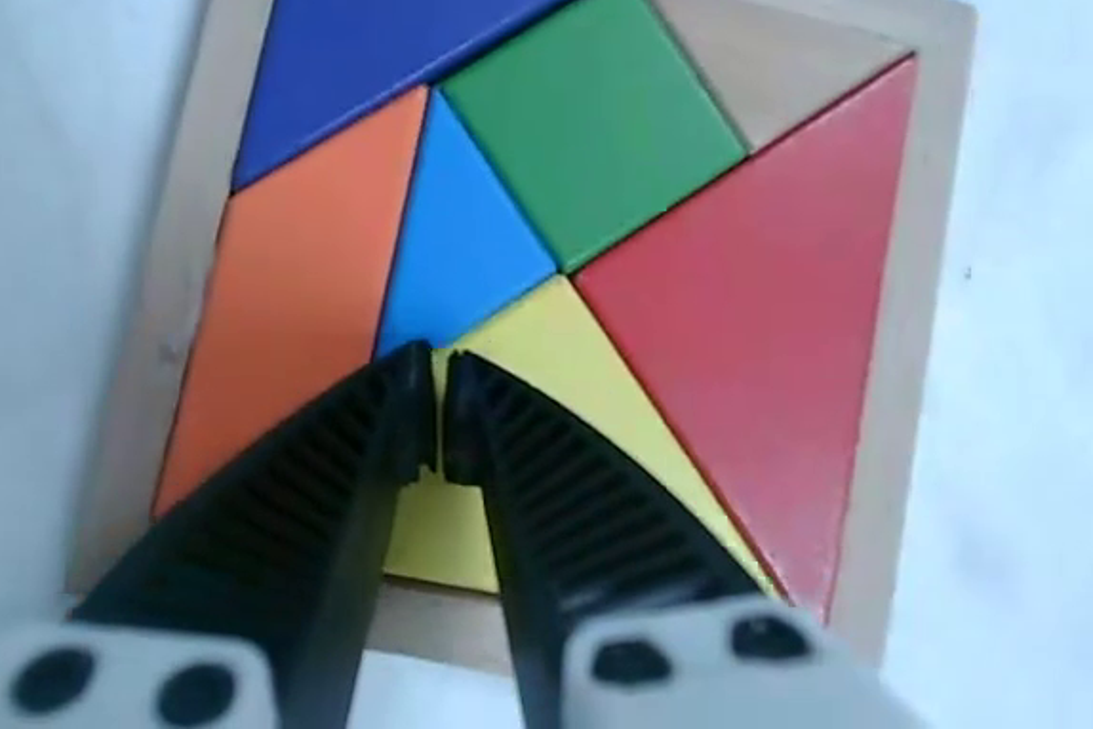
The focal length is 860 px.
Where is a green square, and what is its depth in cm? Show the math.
Pixel: (596, 122)
Endpoints: (533, 27), (656, 215)
Apparent size = sqrt((656 - 533)^2 + (215 - 27)^2) = 225 px
Real size ≈ 3.6 cm
Depth = focal length * real size / apparent size = 860 * 3.6 / 225 = 13.8 cm
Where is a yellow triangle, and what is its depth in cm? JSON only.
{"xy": [579, 368], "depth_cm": 13.7}
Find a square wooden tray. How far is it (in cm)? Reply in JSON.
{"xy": [903, 294], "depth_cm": 14.1}
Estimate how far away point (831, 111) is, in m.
0.143
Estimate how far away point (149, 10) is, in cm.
13.8
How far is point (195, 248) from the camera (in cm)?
13.3
